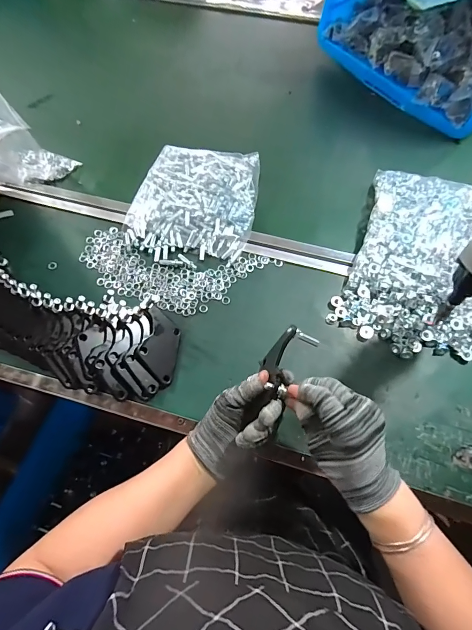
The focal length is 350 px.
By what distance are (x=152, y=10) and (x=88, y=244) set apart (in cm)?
70.2

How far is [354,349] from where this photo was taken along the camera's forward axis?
0.494 meters

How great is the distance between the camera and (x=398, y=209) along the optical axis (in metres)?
0.545

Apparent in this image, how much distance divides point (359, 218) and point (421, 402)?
1.014 ft

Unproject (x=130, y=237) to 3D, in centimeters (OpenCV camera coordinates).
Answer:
(-17.1, -12.7, 56.9)

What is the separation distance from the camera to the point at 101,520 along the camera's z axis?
34.8 cm

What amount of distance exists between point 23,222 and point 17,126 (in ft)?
0.595

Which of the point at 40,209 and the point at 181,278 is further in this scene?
the point at 40,209

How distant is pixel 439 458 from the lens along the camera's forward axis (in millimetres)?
434

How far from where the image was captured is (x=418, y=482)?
425mm

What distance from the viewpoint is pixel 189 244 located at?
55.8 centimetres

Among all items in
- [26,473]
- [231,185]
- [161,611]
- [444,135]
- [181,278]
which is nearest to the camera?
[161,611]

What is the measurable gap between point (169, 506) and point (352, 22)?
0.892 meters

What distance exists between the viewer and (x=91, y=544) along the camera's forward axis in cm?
33.0

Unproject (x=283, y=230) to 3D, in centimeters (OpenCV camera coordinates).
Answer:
(8.1, -14.4, 59.9)

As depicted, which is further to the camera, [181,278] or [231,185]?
[231,185]

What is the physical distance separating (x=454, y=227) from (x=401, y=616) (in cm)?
48.1

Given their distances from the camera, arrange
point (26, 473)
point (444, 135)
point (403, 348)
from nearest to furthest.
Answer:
point (403, 348) → point (444, 135) → point (26, 473)

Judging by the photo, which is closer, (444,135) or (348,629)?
(348,629)

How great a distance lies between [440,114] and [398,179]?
7.51 inches

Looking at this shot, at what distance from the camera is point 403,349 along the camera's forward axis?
48.3 centimetres

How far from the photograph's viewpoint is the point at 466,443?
17.40 inches

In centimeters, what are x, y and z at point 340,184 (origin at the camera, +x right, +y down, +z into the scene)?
(18.9, -23.7, 63.3)
